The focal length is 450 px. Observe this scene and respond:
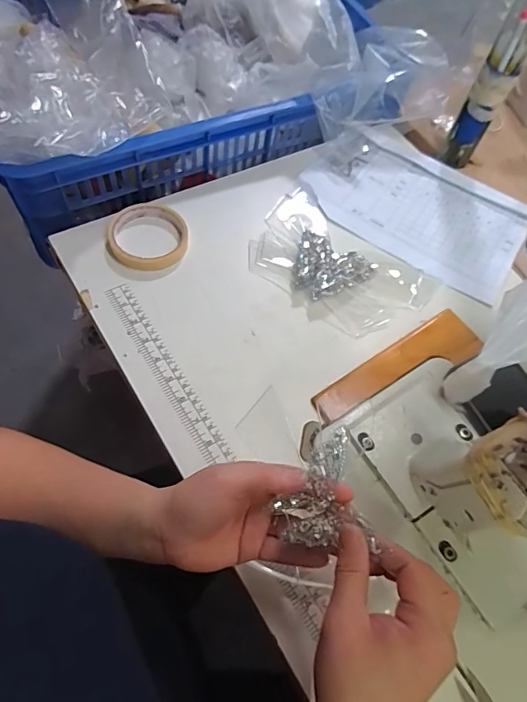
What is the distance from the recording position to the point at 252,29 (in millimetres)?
725

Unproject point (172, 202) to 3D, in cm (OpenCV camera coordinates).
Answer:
(-11.4, -18.5, 56.4)

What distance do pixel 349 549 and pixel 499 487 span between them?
10.3 centimetres

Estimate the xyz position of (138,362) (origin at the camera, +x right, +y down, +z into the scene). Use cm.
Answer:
(-12.7, 1.1, 45.8)

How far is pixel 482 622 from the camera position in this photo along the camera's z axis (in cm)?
37.6

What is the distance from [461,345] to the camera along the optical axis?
0.477m

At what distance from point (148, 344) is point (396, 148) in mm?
457

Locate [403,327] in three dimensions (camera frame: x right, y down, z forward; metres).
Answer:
(0.159, -0.027, 0.514)

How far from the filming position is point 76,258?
51.3cm

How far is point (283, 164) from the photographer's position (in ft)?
2.068

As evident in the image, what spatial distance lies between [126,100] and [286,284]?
0.906ft

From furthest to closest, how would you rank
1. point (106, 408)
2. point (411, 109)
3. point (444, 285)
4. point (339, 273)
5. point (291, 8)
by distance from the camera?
1. point (106, 408)
2. point (291, 8)
3. point (411, 109)
4. point (444, 285)
5. point (339, 273)

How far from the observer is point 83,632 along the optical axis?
25.2 centimetres

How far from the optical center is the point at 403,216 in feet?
1.978

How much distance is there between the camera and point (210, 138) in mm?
567

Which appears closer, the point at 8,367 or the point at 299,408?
the point at 299,408

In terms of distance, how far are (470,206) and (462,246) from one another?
73 mm

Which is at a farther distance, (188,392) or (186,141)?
(186,141)

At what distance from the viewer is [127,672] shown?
262mm

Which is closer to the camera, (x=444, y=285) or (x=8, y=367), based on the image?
(x=444, y=285)

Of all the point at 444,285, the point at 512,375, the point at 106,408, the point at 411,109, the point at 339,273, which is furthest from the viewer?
the point at 106,408

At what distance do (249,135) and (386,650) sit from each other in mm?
595

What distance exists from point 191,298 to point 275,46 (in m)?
0.476
